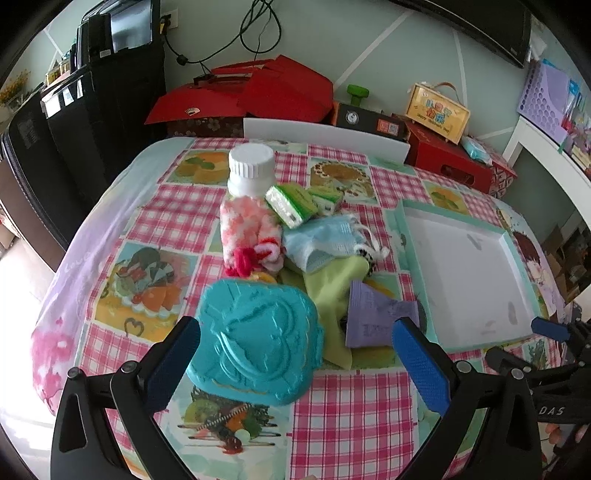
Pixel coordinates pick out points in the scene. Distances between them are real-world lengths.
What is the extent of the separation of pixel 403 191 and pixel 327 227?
23.8cm

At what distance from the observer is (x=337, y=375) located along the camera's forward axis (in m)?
0.192

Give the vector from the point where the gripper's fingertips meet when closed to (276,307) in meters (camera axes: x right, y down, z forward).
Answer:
(-0.011, -0.001, 0.009)

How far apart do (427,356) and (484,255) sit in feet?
1.220

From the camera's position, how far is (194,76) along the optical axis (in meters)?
0.557

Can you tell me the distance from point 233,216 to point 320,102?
389 mm

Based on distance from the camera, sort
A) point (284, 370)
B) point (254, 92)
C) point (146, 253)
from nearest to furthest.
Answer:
point (284, 370)
point (146, 253)
point (254, 92)

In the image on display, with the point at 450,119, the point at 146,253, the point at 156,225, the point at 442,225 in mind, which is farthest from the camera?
the point at 450,119

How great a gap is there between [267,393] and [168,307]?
0.157m

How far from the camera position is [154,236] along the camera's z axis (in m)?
0.260

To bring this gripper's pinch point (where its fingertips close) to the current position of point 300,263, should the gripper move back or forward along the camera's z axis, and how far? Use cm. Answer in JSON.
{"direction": "forward", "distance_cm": 7.9}

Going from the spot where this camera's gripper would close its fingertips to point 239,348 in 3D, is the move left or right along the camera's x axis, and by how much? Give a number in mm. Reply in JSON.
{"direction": "left", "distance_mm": 31}

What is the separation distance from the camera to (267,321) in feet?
0.434

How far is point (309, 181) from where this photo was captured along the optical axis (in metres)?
0.362

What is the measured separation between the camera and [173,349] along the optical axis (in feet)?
0.246

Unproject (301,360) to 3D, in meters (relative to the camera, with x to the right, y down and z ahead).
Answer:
(0.004, 0.062, 0.123)

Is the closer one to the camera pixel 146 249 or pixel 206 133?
pixel 146 249

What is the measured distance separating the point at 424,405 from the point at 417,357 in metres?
0.169

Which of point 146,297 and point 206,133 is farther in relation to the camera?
point 206,133

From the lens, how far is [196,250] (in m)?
0.261

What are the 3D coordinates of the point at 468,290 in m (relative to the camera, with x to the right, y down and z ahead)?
(0.251, 0.054, 0.254)

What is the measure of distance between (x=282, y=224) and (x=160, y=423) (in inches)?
9.57

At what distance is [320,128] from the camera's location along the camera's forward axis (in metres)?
0.453

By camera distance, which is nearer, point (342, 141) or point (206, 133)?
point (342, 141)

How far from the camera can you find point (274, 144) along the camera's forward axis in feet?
1.378

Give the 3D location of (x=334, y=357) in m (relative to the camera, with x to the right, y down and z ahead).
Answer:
(0.037, 0.095, 0.191)

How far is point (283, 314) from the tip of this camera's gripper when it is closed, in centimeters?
0.9
